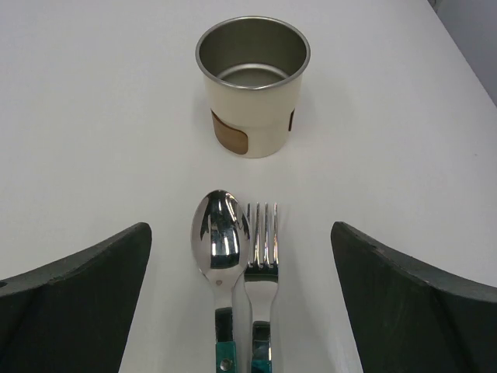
1. how far do I still have to push forward to be even with the cutlery at (261, 272)
1.1 cm
2. remaining gripper advance to the spoon?
a: 2.6 cm
b: 3.6 cm
c: 1.8 cm
b: 3.6 cm
3. How much distance separates the camera from the round shiny metal cup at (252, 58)?
a: 25.0 cm
b: 15.1 cm
a: 25.0 cm
